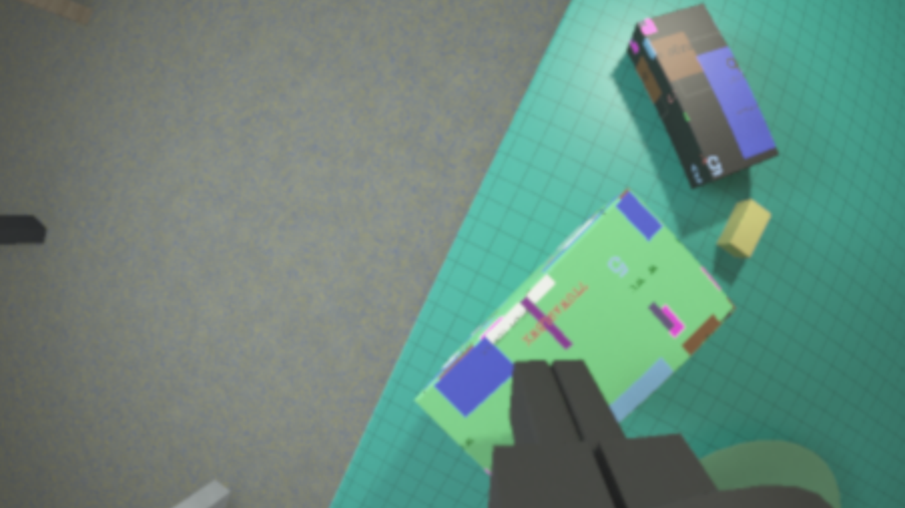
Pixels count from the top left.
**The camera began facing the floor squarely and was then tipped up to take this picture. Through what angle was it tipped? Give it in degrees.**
11°.

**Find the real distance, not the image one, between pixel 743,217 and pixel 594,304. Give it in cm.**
18.1 cm.

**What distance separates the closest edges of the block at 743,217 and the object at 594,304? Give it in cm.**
5.9 cm.

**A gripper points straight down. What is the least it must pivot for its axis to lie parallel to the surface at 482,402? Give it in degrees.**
90°.

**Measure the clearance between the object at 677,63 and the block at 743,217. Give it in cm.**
2.0 cm.

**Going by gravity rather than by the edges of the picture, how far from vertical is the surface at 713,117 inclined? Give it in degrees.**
90°.

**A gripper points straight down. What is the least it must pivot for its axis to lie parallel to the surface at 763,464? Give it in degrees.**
70°.

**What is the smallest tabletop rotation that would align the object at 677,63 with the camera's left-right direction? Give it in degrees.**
68°.

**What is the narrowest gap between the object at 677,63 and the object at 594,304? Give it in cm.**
6.9 cm.

